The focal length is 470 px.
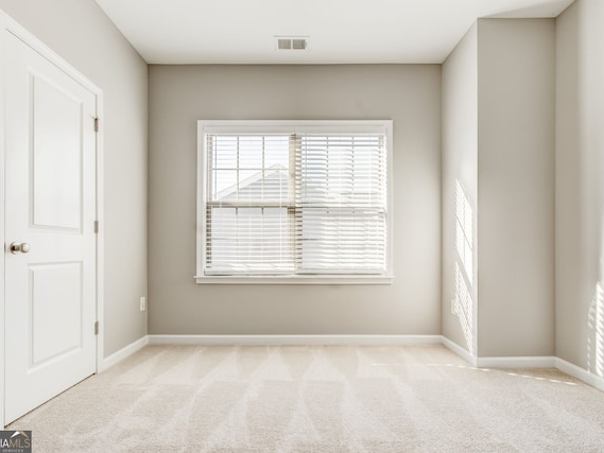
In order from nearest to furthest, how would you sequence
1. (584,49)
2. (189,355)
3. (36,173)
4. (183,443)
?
(183,443) < (36,173) < (584,49) < (189,355)

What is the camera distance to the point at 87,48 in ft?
10.9

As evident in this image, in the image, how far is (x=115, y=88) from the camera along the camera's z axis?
3.78 meters

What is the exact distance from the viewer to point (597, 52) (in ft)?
10.4

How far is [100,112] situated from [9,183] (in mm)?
1231

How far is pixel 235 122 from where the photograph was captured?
14.8 feet

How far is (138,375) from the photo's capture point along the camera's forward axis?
3.40m

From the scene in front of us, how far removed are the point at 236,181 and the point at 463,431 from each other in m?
2.99

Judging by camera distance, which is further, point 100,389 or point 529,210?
point 529,210

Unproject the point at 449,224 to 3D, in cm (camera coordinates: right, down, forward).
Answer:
(135, -2, 430)

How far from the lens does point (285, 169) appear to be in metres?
4.56

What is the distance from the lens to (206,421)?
8.18 feet

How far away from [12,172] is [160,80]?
93.8 inches

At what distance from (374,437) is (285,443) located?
438mm

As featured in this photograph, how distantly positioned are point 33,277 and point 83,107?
4.12ft

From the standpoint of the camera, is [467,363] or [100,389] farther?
[467,363]

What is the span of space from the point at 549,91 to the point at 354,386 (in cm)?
270

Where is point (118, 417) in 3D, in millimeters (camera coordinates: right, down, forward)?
(-999, 1040, 2564)

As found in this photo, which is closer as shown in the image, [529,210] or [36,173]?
[36,173]

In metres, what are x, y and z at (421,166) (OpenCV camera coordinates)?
(1.16, -0.58, 4.54)

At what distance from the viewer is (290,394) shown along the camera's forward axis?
297cm

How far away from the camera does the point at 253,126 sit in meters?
4.54

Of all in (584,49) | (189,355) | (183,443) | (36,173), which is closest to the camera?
(183,443)
